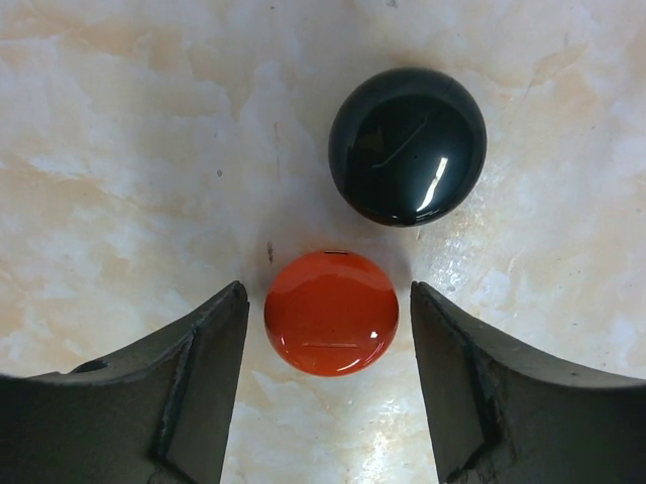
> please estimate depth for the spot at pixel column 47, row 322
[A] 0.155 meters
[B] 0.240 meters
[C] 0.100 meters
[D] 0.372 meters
A
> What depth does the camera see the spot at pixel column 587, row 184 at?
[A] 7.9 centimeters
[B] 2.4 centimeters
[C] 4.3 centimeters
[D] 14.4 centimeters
D
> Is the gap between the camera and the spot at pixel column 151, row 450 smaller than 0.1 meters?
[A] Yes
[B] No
A
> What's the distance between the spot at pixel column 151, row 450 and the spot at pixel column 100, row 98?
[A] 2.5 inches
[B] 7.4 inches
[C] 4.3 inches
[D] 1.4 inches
C
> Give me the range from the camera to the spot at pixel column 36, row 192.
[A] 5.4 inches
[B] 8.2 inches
A
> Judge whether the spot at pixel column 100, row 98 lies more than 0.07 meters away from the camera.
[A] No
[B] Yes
B
